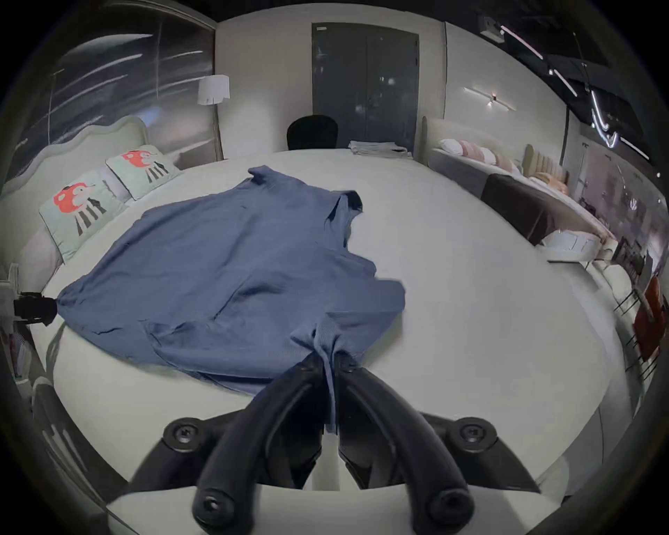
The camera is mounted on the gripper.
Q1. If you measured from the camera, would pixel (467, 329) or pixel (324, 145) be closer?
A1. Pixel (467, 329)

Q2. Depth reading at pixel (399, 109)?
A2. 2.051 m

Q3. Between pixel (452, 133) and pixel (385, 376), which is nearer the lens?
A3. Pixel (385, 376)

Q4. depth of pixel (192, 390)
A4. 0.108 m

